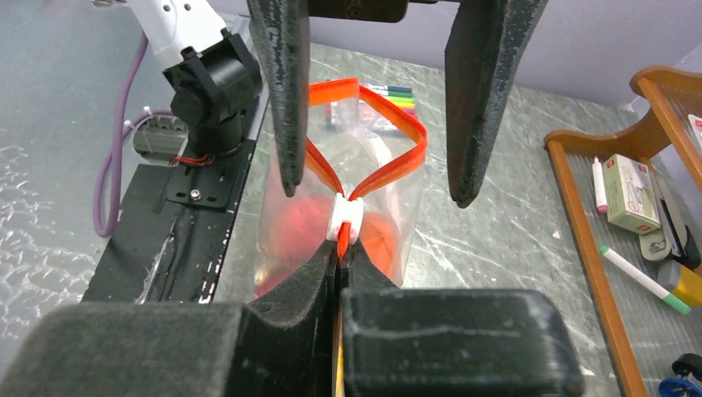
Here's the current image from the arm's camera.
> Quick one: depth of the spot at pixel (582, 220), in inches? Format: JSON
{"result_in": 19.7}
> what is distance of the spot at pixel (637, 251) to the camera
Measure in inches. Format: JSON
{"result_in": 19.8}
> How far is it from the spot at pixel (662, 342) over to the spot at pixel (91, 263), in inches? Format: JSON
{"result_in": 26.0}
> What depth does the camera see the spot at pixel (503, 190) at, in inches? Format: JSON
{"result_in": 20.9}
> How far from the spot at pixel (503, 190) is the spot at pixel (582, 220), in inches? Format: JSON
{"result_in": 4.4}
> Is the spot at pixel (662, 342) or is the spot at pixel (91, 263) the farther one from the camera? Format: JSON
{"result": "spot at pixel (662, 342)"}
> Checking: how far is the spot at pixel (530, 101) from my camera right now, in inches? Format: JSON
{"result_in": 26.3}
